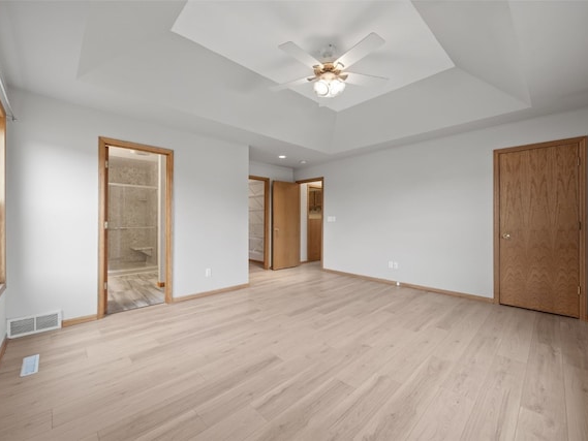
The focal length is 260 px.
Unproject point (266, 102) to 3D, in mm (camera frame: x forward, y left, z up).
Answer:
(3493, 380, 1584)

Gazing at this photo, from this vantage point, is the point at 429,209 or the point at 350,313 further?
the point at 429,209

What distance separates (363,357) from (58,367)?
2456mm

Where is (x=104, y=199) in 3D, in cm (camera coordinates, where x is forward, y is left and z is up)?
(302, 223, 25)

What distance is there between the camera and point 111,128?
3.06 m

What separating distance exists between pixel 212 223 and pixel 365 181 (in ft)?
9.88

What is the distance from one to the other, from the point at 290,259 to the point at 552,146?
479cm

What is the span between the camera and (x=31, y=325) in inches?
100

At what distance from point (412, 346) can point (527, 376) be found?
0.79 meters

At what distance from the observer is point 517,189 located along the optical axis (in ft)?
11.6

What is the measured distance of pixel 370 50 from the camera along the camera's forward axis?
2.20 m

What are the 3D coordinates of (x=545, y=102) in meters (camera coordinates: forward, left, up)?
(2.94, -2.75, 1.30)

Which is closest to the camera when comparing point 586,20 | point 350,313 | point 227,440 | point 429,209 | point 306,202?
point 227,440

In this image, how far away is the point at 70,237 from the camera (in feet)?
9.18

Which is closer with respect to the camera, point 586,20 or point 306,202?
point 586,20

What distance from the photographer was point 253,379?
1.90 meters

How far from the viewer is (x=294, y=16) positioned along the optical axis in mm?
2202

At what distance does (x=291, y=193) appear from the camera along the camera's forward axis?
631cm

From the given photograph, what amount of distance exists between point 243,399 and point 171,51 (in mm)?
3037

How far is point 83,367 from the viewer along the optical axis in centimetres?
202

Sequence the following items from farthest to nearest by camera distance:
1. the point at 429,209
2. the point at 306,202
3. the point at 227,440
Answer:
the point at 306,202 → the point at 429,209 → the point at 227,440

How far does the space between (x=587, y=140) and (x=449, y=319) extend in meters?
2.60

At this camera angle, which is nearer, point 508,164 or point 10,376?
point 10,376
